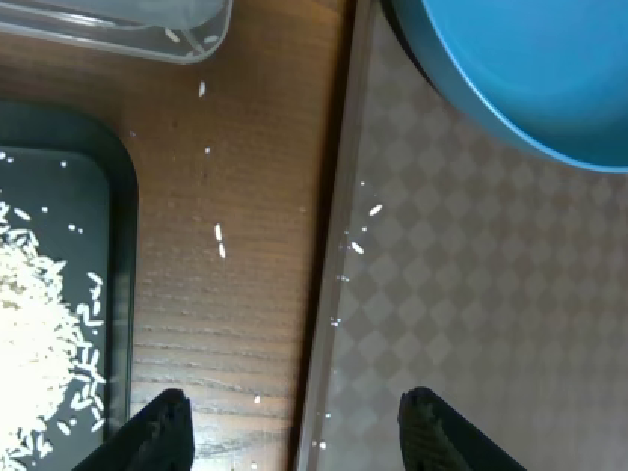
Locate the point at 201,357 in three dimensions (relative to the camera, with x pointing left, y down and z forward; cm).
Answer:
(4.8, 5.1, 20.4)

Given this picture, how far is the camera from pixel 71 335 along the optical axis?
183mm

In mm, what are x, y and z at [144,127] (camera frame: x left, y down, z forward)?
(68, -43, 192)

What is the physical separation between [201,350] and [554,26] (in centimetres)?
23.4

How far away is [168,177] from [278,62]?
6.8cm

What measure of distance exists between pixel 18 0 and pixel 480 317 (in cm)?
24.1

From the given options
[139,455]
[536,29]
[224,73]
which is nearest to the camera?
[139,455]

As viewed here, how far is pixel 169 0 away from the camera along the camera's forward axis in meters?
0.187

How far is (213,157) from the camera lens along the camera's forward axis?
7.95 inches

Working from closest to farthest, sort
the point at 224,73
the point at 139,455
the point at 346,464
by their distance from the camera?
1. the point at 139,455
2. the point at 224,73
3. the point at 346,464

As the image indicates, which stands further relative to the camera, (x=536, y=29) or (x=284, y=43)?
(x=536, y=29)

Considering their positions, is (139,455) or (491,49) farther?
(491,49)

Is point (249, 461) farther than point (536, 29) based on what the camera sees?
No

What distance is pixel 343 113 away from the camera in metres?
0.218

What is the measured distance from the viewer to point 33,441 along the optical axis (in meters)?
0.180

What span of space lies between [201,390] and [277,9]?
16.5cm

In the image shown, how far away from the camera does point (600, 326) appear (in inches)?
10.82

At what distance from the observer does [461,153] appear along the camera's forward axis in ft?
0.783

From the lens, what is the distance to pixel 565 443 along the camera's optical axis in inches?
10.69

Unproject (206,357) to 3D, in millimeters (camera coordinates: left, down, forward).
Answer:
(46, 51, 205)

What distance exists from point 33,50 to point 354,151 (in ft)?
0.436

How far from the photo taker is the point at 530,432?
26.3 centimetres

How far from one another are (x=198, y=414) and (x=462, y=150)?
0.171 meters
